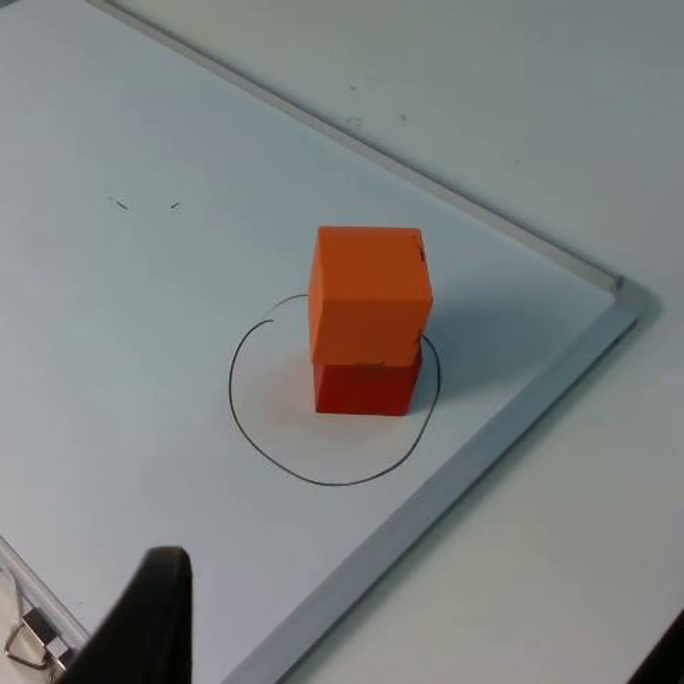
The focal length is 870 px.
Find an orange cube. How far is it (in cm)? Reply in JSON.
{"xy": [368, 292], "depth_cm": 40.1}
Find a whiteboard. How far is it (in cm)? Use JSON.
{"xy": [39, 221], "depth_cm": 58.2}
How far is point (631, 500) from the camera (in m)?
0.45
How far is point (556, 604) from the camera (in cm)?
41.4
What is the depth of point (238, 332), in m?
0.52
